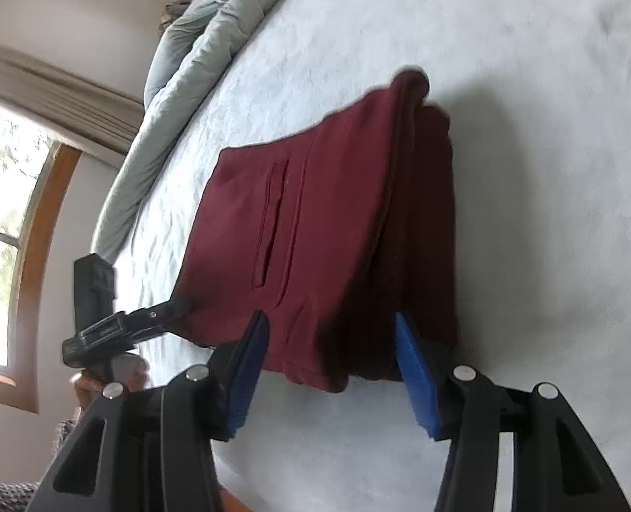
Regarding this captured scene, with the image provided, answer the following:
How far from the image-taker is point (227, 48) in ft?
2.046

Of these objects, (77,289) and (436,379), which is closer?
(436,379)

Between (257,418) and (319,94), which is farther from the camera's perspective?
(319,94)

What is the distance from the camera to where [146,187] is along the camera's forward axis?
2.433 feet

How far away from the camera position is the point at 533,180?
0.138 metres

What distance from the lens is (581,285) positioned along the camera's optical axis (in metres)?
0.107

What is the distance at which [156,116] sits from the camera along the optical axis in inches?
25.86

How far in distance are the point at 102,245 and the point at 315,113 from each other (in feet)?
2.588

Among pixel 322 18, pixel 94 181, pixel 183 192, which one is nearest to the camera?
pixel 322 18

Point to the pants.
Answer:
[319,228]

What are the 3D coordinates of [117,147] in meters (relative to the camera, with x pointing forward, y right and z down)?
(1.067, -0.903, -0.481)

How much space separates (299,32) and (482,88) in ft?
1.421

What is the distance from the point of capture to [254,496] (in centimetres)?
23.2

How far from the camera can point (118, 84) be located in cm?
107.1

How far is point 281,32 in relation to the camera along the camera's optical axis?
0.506 metres

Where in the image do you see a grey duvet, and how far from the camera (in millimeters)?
(212, 49), 608 millimeters

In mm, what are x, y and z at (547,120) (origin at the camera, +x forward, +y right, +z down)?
(134, 149, -88)

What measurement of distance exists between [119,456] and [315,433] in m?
0.186

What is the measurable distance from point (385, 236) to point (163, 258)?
0.511 meters
